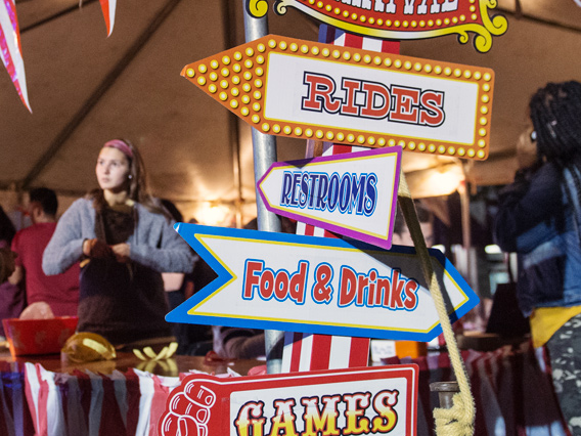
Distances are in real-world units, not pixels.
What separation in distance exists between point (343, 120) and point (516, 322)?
101 inches

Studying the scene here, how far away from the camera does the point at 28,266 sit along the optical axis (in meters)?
3.90

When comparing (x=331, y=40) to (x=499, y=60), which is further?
(x=499, y=60)

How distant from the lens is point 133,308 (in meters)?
2.92

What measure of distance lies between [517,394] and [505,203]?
656mm

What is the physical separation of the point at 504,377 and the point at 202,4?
336 cm

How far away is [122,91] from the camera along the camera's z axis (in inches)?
226

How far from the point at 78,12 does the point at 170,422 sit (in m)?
3.68

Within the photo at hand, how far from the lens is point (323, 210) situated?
132 centimetres

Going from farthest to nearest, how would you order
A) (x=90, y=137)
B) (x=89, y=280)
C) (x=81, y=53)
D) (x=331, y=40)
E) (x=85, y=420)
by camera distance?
(x=90, y=137), (x=81, y=53), (x=89, y=280), (x=85, y=420), (x=331, y=40)

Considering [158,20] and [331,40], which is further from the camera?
[158,20]

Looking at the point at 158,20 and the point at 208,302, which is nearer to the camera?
the point at 208,302

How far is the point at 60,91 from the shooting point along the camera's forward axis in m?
5.40

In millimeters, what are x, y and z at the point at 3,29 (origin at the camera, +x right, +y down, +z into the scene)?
(-1142, -755, 2688)

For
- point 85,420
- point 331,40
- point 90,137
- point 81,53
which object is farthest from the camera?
point 90,137

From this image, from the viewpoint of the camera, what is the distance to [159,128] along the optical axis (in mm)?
6184

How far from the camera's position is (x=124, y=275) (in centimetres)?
289

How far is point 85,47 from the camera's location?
4.90 meters

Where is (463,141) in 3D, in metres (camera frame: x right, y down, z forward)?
(0.32, -0.14, 1.40)

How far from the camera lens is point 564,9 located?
446 cm

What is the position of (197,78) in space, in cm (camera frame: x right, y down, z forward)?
(-16, -24, 122)

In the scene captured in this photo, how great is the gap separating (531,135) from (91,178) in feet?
15.7

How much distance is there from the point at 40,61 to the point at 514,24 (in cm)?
316
